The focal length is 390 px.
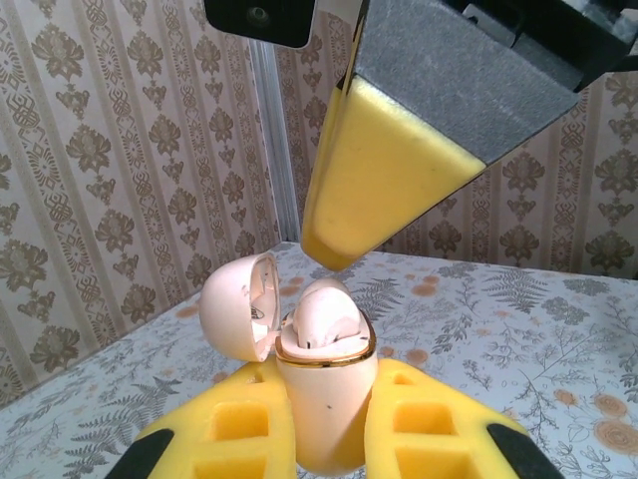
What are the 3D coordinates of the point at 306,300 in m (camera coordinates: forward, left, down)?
(0.084, 0.003, 0.013)

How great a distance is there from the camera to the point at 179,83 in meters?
0.72

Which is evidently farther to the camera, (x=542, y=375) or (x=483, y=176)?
(x=483, y=176)

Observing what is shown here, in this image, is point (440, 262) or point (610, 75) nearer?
point (610, 75)

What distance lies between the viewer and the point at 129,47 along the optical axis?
24.99 inches

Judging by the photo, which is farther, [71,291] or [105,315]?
[105,315]

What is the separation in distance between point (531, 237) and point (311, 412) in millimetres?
756

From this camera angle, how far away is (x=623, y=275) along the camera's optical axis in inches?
26.10

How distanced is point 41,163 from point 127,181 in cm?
12.8

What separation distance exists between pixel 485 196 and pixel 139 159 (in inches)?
25.04

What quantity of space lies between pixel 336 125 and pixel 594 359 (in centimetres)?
51.2

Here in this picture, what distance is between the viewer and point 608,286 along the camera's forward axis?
0.59 meters

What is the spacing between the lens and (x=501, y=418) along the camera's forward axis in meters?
0.06

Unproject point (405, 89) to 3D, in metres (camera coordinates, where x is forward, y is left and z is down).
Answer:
(0.083, -0.018, -0.032)

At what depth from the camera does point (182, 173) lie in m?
0.75

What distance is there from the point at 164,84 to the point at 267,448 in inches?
30.05

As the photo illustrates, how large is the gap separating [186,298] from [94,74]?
1.392ft

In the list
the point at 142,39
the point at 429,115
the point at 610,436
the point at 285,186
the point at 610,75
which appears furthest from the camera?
the point at 285,186

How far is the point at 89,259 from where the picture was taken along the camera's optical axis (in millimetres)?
611

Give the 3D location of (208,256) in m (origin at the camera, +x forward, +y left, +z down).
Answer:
(0.819, 0.240, 0.035)

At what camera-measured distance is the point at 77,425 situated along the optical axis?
0.45 meters

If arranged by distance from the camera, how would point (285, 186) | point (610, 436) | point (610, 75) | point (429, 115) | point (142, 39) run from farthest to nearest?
point (285, 186) → point (142, 39) → point (610, 75) → point (610, 436) → point (429, 115)

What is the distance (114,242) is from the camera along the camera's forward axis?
0.64 m
